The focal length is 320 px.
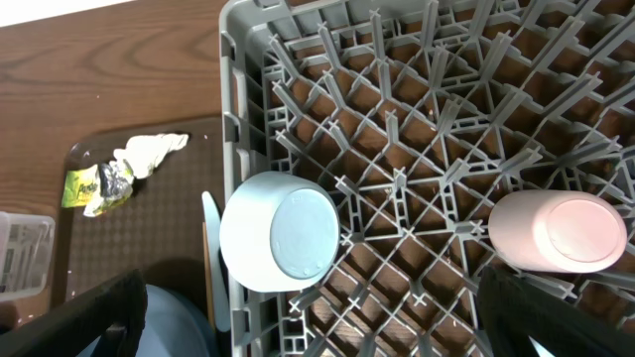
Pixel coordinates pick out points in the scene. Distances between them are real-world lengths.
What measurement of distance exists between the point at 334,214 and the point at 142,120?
1.110 ft

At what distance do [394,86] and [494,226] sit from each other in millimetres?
184

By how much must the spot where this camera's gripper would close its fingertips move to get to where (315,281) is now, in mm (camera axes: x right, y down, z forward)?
(1, 60, 198)

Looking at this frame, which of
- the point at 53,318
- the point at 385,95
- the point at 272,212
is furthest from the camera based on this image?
the point at 385,95

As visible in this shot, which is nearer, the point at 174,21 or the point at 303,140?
the point at 303,140

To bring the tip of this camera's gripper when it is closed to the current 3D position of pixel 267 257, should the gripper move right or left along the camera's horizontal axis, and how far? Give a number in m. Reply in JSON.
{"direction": "left", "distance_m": 0.038}

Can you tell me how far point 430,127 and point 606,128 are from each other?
16.6 centimetres

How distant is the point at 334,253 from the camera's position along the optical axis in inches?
12.04

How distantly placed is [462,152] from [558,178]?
91 mm

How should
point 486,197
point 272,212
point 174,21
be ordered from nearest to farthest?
1. point 272,212
2. point 486,197
3. point 174,21

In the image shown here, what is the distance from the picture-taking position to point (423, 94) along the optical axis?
0.367m

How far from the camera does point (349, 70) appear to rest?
0.382 m

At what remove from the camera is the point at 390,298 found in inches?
13.47

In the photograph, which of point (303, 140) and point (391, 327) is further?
point (303, 140)

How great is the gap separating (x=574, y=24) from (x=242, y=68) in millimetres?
314

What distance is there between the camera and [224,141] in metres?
0.315

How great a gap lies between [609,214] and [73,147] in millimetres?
633

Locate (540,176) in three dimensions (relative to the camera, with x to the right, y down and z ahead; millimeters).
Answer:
(227, -1, 321)

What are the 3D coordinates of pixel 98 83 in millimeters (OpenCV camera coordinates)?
(-343, -148, 507)

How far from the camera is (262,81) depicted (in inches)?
16.33

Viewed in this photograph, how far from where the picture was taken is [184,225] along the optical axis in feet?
1.383

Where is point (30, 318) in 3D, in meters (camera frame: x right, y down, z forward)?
(-0.411, 0.206, 0.462)

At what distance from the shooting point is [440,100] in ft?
1.183

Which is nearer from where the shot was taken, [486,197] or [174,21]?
[486,197]

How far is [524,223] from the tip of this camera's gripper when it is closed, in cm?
22.0

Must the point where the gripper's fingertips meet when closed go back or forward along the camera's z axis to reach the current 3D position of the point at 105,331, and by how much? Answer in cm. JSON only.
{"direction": "back", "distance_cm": 2.5}

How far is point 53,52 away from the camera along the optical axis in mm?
549
